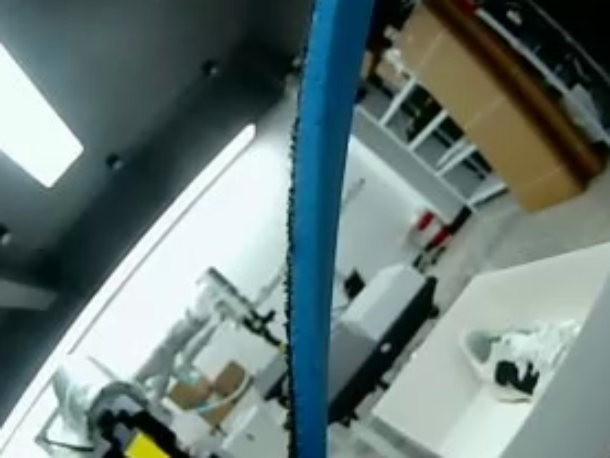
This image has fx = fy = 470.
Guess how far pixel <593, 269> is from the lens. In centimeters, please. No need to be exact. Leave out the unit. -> 48
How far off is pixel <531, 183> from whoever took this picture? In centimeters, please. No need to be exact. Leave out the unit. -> 332
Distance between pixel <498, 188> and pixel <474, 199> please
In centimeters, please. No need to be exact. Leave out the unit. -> 37
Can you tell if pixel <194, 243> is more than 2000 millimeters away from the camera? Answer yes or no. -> Yes.
